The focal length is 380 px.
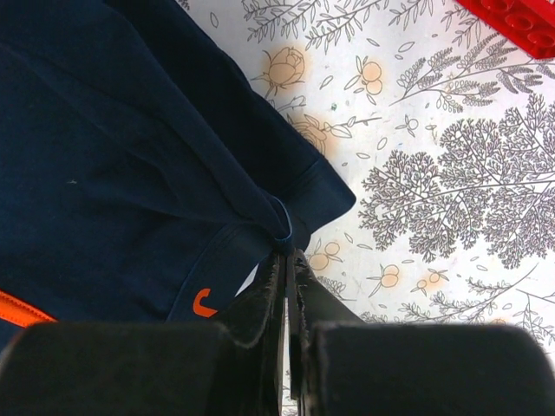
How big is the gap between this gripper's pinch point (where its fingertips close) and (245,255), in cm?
4.7

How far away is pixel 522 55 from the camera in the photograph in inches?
7.89

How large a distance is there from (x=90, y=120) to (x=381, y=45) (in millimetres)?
145

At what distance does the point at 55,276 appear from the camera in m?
0.19

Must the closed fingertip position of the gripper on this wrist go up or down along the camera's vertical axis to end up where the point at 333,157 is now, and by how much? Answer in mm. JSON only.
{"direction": "up", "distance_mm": 47}

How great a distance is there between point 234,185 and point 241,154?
29 millimetres

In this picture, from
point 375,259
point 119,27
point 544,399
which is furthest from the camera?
point 375,259

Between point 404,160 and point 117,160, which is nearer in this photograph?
point 117,160

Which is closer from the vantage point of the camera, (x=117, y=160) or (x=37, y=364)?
(x=37, y=364)

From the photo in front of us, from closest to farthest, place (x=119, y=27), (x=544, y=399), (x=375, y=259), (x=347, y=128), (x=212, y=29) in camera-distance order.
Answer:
(x=544, y=399), (x=119, y=27), (x=212, y=29), (x=347, y=128), (x=375, y=259)

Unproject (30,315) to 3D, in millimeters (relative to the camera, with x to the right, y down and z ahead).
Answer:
(-124, 54, 190)

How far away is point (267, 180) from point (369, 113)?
2.57 inches

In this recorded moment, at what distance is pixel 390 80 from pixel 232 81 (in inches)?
3.24

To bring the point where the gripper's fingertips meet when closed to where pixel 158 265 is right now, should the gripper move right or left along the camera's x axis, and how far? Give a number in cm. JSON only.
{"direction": "left", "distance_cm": 6.5}

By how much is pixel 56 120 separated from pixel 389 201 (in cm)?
17.2

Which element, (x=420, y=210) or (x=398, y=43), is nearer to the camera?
(x=398, y=43)

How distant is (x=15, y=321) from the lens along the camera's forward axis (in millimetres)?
190

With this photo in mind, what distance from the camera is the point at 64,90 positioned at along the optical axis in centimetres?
16.4

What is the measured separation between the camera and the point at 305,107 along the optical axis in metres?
0.19

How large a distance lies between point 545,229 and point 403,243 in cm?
9.8

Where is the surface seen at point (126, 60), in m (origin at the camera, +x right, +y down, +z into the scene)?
(-0.062, -0.061, 0.157)

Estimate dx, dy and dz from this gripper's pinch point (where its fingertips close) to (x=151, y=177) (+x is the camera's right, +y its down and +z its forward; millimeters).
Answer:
(-62, -34, 27)

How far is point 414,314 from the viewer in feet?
0.78

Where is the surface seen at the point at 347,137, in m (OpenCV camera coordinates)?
(0.037, -0.038, 0.199)

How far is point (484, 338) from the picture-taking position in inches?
1.28

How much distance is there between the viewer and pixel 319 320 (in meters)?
0.08

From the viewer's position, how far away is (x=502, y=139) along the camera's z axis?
0.696 ft
